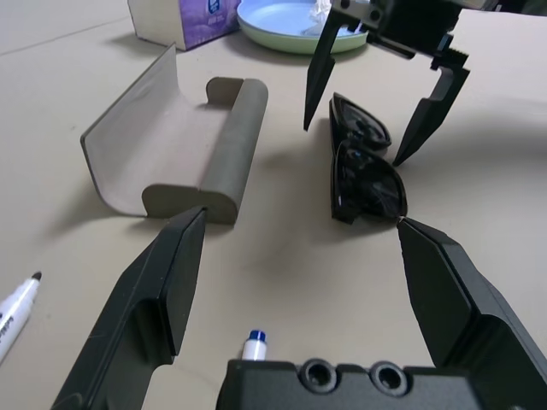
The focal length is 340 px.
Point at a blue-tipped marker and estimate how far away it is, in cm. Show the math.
Position in the image: (254, 342)
Edges: (244, 345), (266, 345)
Size in the image = 266 - 244 = 22 px
Physical size ~ 1.0 cm
Depth = focal length * physical size / size in the image = 340 * 1.0 / 22 = 15.5 cm
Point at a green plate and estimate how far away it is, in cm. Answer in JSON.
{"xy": [291, 38], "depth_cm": 38.7}
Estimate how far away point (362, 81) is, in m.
0.364
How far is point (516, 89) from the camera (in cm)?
35.4
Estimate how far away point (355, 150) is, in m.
0.240
